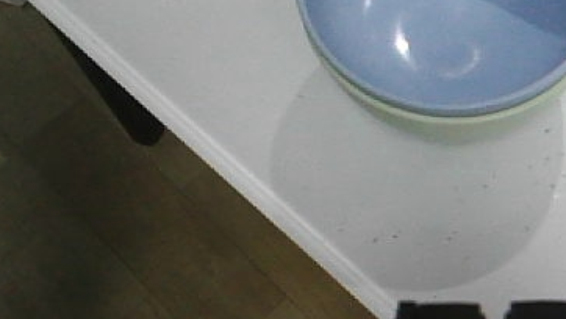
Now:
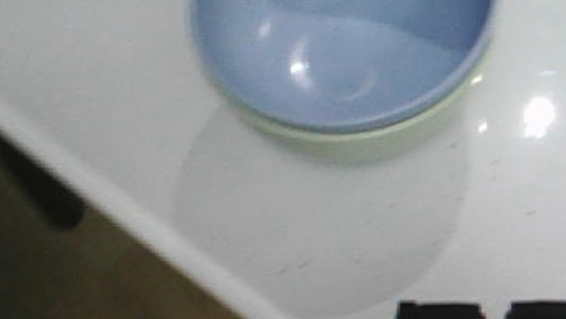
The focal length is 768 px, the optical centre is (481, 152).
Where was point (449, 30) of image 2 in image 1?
[553, 15]
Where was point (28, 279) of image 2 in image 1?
[113, 185]
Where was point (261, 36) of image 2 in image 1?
[365, 4]
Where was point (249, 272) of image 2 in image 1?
[342, 239]
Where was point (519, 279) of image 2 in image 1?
out of view
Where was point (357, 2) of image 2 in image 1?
out of view
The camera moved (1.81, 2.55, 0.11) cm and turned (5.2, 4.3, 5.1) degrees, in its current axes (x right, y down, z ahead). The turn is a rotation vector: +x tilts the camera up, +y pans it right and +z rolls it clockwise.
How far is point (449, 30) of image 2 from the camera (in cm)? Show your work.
In image 1: (553, 15)
Lens distortion: small
With the camera's turn undone = (553, 15) rotated by (-5.2, -4.3, -5.1) degrees = (485, 83)
Shift in y = 83 − 30 = 53 px
Pixels from centre = 83 − 152 = -69 px
Depth = (focal length × move down − pixels from centre × move ahead) ÷ shift = (768 × 2.55 − (-69) × 0.11) ÷ 53 = (1958.4 − (-7.59)) ÷ 53 = 1965.99 ÷ 53 = 37.1 cm
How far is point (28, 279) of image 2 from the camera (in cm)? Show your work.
In image 1: (113, 185)
Lens distortion: too large to triangulate
Estimated depth ≈ 114.0 cm
